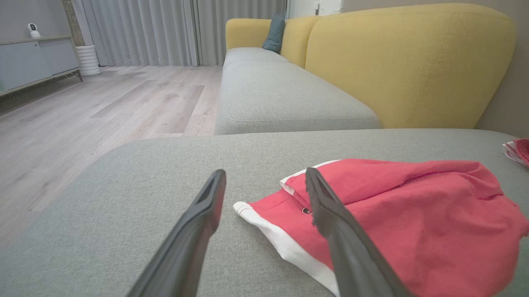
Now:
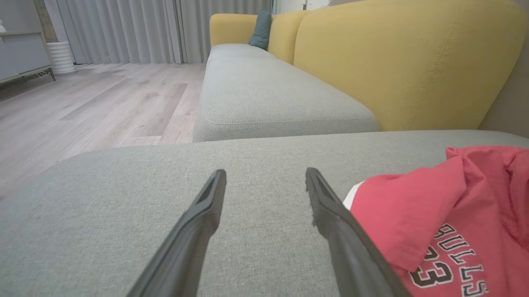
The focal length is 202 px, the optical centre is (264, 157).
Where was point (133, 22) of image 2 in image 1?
[154, 27]
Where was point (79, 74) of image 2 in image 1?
[103, 76]
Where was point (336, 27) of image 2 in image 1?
[345, 33]
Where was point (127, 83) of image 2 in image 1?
[149, 85]
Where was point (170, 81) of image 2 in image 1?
[187, 83]
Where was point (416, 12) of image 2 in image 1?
[414, 23]
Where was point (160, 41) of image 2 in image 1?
[179, 44]
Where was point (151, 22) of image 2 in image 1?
[171, 27]
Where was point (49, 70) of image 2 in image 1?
[77, 72]
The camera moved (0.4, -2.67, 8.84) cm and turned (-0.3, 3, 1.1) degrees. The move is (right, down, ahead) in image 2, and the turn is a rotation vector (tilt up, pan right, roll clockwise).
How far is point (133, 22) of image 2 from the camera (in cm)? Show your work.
In image 1: (154, 27)
Lens distortion: too large to triangulate
Depth by eye ≈ 283.9 cm
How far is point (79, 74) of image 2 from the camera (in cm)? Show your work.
In image 1: (103, 76)
Lens distortion: too large to triangulate
Depth by eye ≈ 236.8 cm
